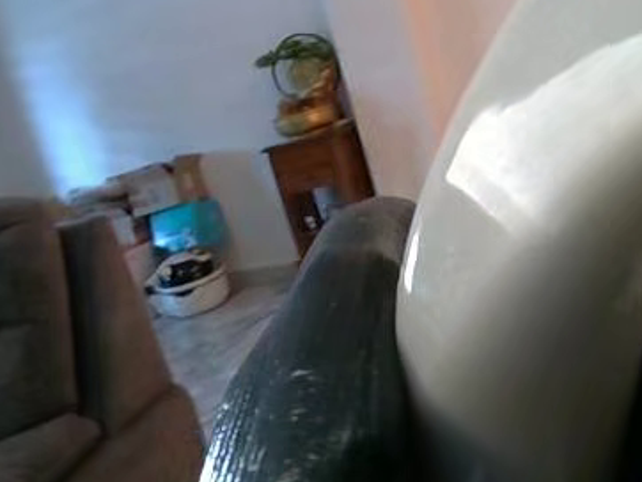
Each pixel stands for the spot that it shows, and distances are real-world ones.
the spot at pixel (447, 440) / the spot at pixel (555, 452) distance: 1 cm
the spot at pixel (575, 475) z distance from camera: 6 cm
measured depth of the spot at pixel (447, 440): 6 cm
